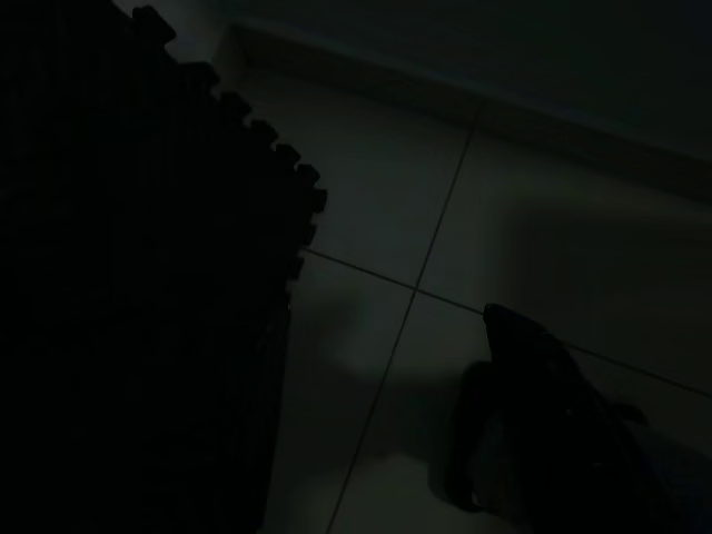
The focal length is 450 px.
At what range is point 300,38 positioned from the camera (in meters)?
0.638

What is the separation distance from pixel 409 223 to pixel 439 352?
7.46 inches

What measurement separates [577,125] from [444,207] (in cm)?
21.0

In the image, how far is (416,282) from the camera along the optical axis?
2.084 feet

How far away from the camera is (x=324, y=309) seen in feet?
2.084

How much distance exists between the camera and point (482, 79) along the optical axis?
1.937 ft

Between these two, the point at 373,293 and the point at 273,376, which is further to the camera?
the point at 373,293

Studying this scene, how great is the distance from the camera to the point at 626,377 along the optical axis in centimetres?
59.2

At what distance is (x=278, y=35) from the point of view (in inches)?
25.43

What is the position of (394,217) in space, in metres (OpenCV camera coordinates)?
(0.057, -0.075, 0.654)

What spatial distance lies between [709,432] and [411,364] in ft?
1.306

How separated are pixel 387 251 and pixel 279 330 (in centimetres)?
55.6

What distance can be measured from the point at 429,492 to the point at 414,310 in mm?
242

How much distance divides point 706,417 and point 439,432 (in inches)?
13.84

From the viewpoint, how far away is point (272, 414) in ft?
0.278

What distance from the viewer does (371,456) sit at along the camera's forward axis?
1.969 ft

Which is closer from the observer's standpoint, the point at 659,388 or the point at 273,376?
the point at 273,376

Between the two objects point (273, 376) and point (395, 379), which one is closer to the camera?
point (273, 376)

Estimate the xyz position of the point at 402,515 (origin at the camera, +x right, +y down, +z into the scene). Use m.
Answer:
(0.062, 0.328, 0.586)

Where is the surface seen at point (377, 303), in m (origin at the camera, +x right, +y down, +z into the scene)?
(0.031, 0.049, 0.634)

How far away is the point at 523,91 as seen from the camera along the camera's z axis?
584 mm
